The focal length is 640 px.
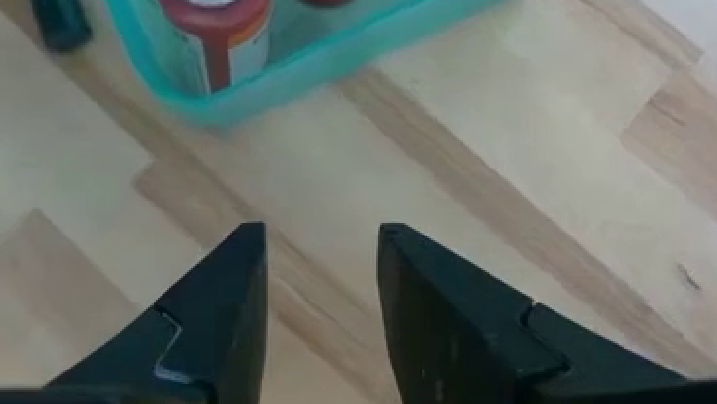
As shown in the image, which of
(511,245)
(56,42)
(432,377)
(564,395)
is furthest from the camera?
(511,245)

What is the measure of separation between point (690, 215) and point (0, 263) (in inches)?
10.40

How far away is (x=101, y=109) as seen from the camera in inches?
9.37

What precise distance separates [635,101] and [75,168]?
22.4 centimetres

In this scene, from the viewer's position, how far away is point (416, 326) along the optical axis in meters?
0.095

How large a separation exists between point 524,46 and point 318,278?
0.127 metres

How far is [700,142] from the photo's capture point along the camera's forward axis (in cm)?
27.4

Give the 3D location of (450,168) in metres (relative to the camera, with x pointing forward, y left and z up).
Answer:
(0.257, -0.035, 0.013)

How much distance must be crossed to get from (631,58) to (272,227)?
0.535ft

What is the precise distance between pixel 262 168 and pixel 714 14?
0.201 metres

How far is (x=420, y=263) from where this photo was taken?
0.310 feet

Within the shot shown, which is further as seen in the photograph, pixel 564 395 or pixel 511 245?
pixel 511 245

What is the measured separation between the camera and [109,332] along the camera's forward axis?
227 mm

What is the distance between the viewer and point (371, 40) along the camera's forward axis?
0.726 ft

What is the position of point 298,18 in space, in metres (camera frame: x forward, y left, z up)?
(0.256, 0.025, 0.075)

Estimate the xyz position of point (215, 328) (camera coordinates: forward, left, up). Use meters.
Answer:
(0.070, 0.016, -0.014)

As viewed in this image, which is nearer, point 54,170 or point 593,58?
point 54,170

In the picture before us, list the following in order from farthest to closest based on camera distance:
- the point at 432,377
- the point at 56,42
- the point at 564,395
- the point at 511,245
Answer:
the point at 511,245 → the point at 56,42 → the point at 432,377 → the point at 564,395

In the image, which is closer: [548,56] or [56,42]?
[56,42]

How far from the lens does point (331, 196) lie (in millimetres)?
248

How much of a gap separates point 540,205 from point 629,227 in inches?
1.39

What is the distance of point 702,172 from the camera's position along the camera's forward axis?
0.272 metres

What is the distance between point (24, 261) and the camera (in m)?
0.226
